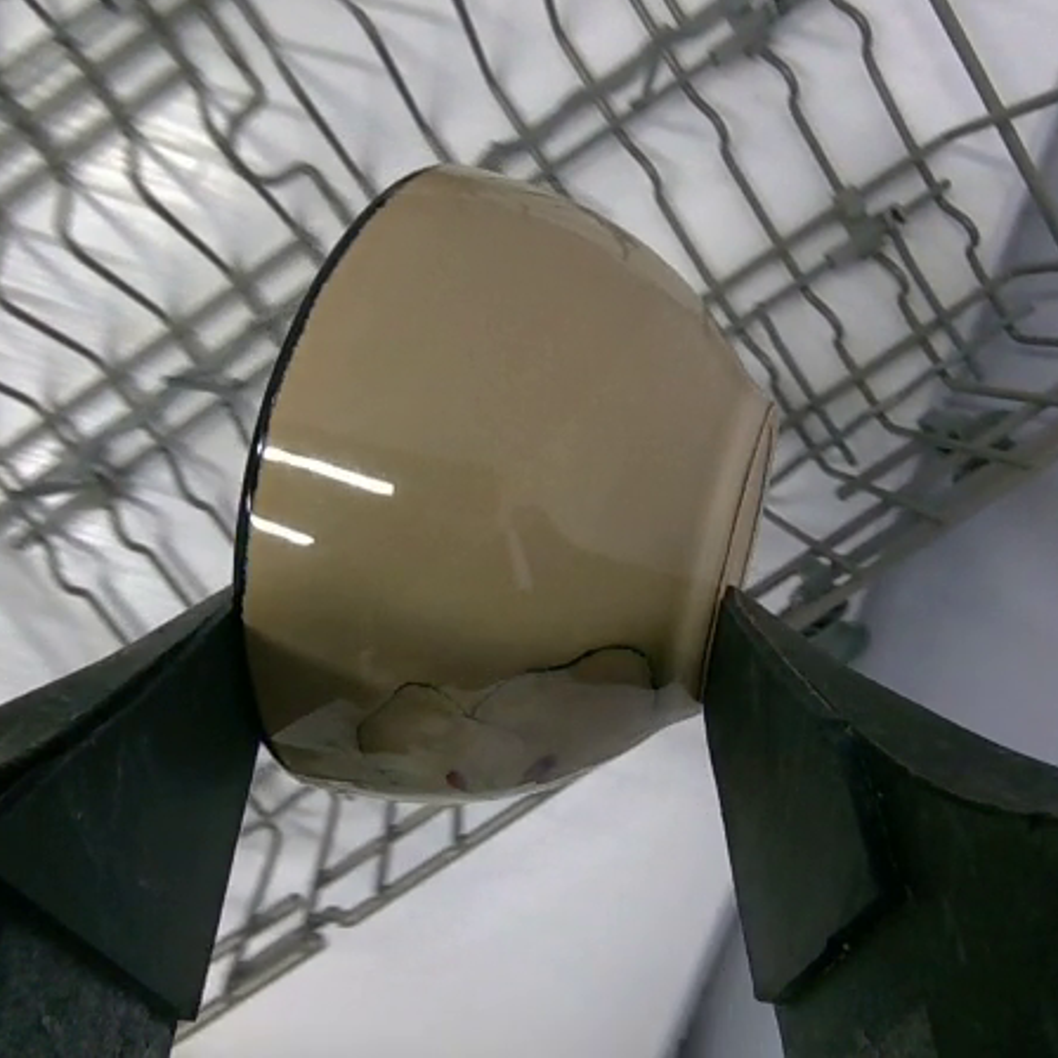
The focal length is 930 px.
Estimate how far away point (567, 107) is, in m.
0.329
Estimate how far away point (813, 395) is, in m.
0.352
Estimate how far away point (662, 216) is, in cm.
34.0
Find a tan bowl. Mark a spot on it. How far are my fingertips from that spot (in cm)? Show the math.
Where the fingertips would meet: at (483, 601), depth ≈ 14.9 cm
Tan bowl: at (511, 449), depth ≈ 11.6 cm
Ahead = object depth − fingertip depth = 11.6 − 14.9 = -3.3 cm
Right of the fingertips ≈ 0.5 cm
Down from the fingertips ≈ -2.3 cm
Straight-line distance = √(ahead² + right² + down²) = √((-3.3)² + 0.5² + (-2.3)²) = 4.1 cm
